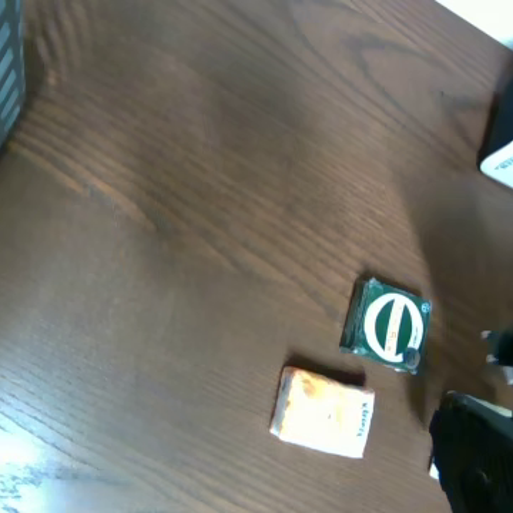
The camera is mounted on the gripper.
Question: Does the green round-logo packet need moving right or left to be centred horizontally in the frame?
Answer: Left.

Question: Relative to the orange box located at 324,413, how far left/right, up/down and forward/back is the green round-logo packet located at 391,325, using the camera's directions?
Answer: 6.3 cm to the right, then 6.2 cm up, then 3.1 cm forward.

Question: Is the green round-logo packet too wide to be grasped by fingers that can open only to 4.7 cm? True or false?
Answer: True.

